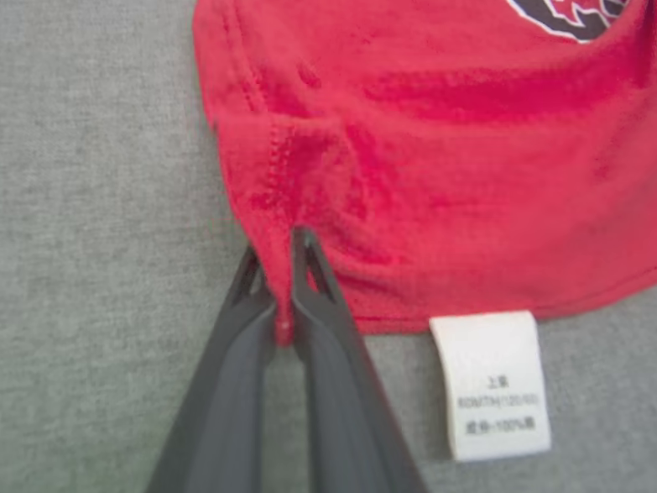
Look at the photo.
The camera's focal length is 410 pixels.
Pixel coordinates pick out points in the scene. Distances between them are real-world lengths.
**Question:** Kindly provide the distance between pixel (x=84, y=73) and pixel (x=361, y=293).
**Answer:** Best guess: 0.111 metres.

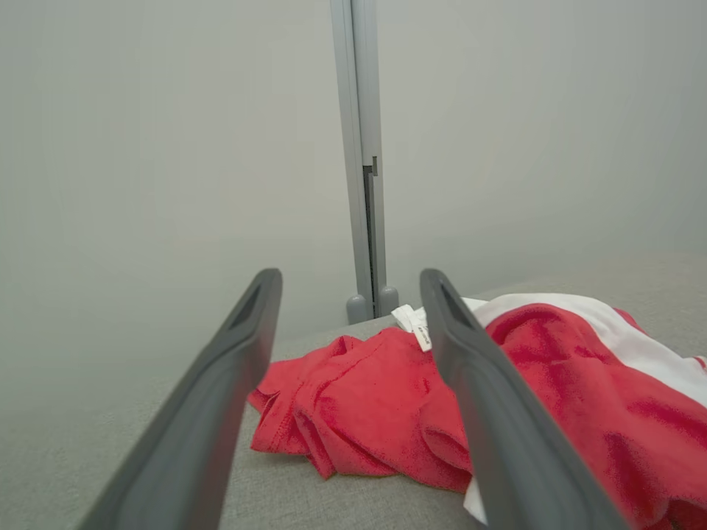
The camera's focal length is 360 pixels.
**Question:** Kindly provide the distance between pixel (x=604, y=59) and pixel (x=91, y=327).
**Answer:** Best guess: 1.027 metres.

